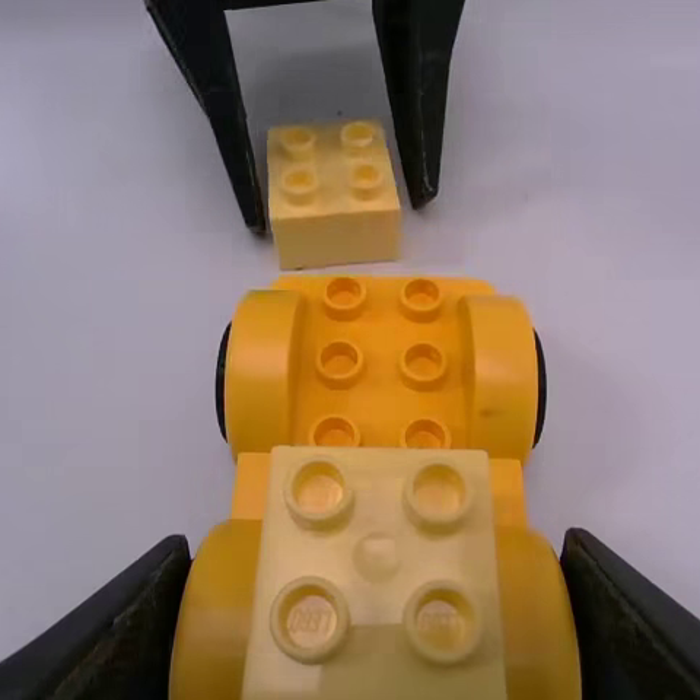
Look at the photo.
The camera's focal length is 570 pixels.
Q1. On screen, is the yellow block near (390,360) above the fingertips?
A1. Yes.

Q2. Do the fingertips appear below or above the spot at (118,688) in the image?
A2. Above.

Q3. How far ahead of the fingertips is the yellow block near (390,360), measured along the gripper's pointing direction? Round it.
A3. 3 cm.

